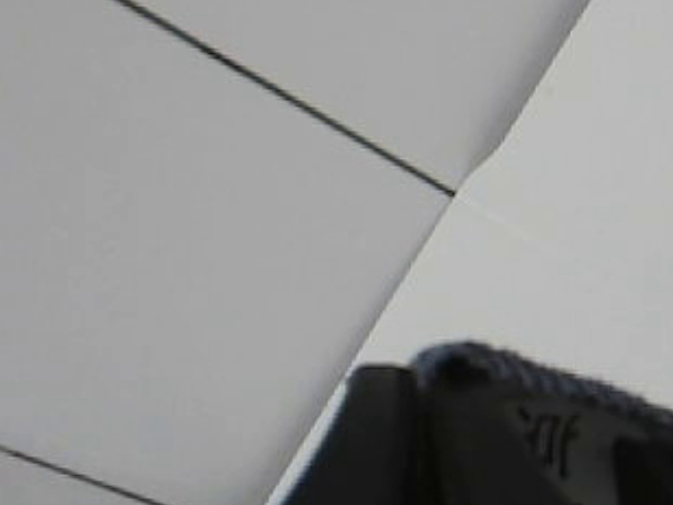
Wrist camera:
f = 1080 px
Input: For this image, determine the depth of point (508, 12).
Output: The camera is 38.8 inches from point (508, 12).
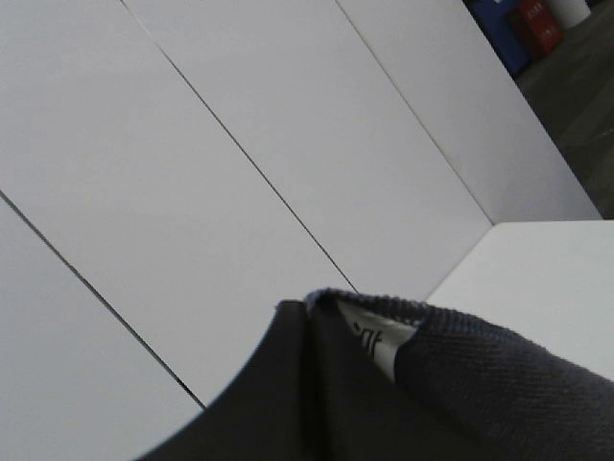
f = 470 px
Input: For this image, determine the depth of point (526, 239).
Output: The camera is 44.0 inches from point (526, 239).
